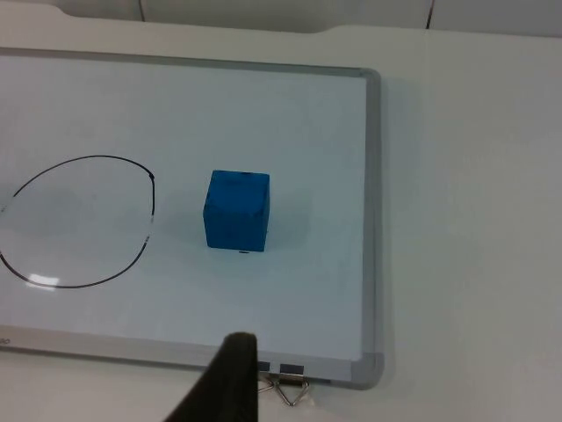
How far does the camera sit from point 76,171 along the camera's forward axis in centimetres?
53.1

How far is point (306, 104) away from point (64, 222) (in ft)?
0.926

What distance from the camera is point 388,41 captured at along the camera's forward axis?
68.9cm

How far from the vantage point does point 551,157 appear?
1.798ft

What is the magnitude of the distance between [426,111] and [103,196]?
356mm

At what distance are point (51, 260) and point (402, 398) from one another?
30.8cm

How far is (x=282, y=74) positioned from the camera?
0.631m

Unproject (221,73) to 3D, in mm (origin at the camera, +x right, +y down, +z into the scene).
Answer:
(-69, -181, 634)

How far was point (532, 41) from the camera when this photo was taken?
685 mm

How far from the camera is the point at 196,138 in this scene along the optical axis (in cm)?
56.1

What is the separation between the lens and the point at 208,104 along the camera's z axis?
0.597m

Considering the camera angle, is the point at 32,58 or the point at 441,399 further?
the point at 32,58

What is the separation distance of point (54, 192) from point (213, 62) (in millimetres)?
252

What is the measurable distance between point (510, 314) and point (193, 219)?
280 millimetres

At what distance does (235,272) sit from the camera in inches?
17.79

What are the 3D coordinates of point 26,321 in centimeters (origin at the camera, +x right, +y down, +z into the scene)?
(-19.9, 7.5, 42.6)

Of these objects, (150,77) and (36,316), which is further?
(150,77)

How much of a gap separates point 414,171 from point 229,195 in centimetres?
20.4

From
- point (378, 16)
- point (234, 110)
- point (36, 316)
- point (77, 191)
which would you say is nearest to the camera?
point (36, 316)

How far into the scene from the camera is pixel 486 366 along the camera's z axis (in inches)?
15.89

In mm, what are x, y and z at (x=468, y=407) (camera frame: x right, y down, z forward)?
(134, 129, 384)

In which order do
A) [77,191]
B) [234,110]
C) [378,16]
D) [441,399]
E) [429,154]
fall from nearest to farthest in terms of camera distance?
[441,399] < [77,191] < [429,154] < [234,110] < [378,16]
